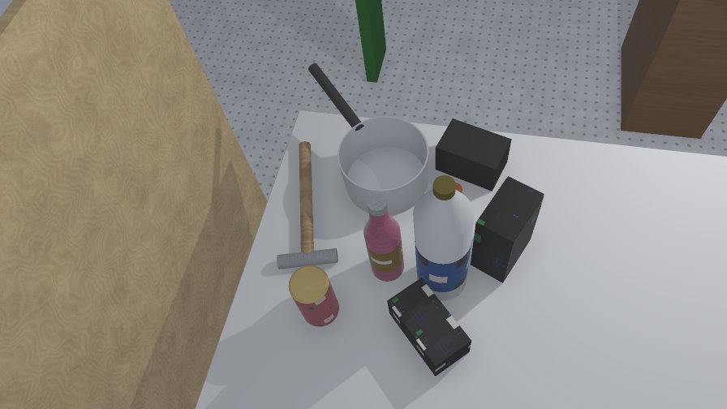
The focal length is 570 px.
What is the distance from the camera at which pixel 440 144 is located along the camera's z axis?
1.078m

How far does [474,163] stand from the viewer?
105.5 cm

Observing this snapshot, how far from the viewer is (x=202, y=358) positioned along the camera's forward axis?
1.420 metres

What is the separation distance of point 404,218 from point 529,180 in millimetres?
254

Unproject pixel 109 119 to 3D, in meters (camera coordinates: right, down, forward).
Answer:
(-0.424, -0.141, 0.952)

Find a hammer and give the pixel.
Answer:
(306, 221)

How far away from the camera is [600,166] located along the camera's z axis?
1.104m

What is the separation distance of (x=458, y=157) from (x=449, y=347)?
1.177 ft

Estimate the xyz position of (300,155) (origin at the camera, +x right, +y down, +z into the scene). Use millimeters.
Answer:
(-129, -100, 1166)

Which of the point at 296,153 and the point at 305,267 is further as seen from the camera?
the point at 296,153

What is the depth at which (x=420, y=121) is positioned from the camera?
2.380m

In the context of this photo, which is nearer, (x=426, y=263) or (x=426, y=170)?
(x=426, y=263)

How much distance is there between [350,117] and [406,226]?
9.41 inches

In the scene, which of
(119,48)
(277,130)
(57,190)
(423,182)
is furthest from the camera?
(277,130)

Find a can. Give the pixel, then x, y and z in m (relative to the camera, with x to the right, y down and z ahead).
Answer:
[314,295], at (-0.077, 0.144, 0.900)

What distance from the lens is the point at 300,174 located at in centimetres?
114.3

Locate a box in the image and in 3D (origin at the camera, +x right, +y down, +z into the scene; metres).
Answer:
(505, 228), at (0.220, 0.037, 0.881)

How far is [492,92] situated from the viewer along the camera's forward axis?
2.416 metres

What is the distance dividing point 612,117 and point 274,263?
5.723 feet

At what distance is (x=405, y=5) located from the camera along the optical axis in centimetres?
274.6
